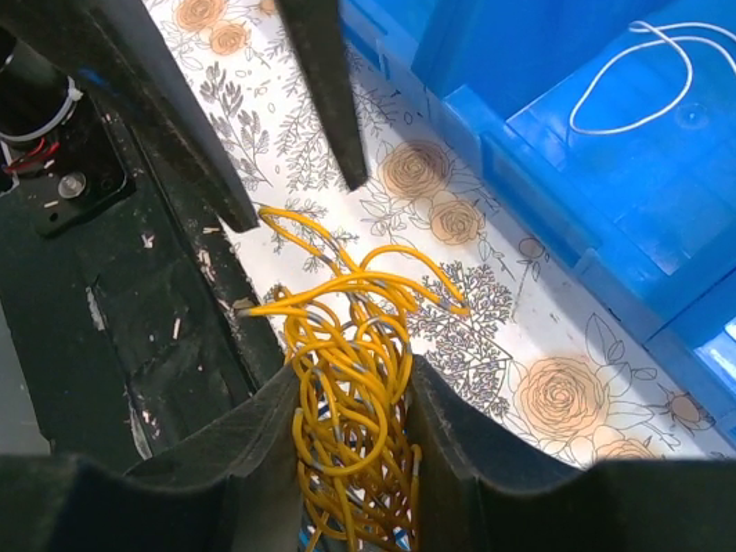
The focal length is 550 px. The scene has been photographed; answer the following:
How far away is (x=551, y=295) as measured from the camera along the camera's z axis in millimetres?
272

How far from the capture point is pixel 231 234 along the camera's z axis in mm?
321

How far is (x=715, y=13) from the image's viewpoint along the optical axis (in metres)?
0.31

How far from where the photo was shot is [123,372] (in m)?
0.30

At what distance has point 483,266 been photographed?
0.934 ft

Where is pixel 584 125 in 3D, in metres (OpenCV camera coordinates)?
(0.118, -0.082, 0.299)

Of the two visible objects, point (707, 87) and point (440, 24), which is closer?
point (440, 24)

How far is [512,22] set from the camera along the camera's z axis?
0.813 feet

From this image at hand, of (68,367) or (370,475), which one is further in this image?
(68,367)

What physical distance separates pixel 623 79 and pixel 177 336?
289 millimetres

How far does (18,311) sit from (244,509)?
0.34m

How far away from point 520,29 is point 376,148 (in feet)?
0.34

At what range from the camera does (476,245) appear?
29.0cm

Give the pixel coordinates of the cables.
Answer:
(352, 323)

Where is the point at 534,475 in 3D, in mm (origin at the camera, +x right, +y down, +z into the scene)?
(21, 25, 68)

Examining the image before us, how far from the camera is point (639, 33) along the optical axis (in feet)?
1.02

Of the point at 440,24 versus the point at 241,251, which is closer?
the point at 440,24

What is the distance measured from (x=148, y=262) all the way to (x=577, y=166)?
0.834ft
